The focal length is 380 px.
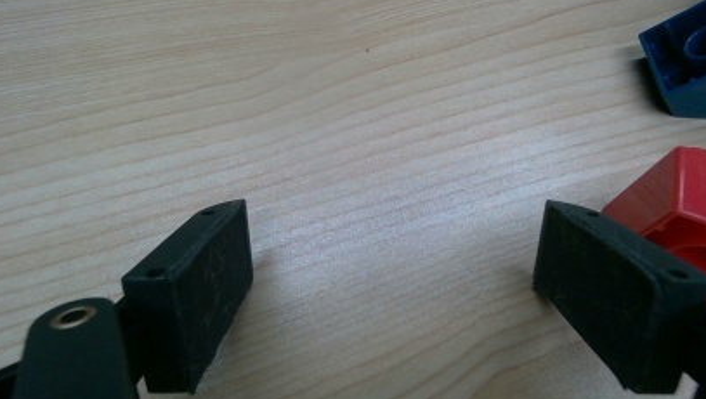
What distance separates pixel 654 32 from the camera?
0.13m

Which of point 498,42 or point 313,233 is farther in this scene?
point 498,42

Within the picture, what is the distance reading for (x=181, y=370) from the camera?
6.1 centimetres

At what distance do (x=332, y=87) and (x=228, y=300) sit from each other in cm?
8.8

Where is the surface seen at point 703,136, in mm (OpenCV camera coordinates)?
(118, -21, 125)

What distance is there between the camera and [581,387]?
0.293 feet

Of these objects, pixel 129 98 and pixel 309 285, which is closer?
pixel 309 285

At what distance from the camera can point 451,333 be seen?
96 mm

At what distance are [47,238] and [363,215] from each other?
0.302 ft

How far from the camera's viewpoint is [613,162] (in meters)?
0.12

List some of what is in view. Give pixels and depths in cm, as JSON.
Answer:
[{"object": "dark blue block", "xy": [689, 66], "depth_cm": 12.3}, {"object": "red block", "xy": [684, 202], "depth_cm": 7.7}]

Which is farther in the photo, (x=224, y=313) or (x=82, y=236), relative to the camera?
(x=82, y=236)

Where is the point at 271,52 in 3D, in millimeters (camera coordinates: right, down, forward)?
(-32, -57, 146)

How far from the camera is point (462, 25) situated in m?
0.15

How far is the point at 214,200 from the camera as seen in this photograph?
11.5 cm

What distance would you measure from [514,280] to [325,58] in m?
0.10

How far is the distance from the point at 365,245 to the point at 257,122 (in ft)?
0.19

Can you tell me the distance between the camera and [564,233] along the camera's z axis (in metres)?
0.08
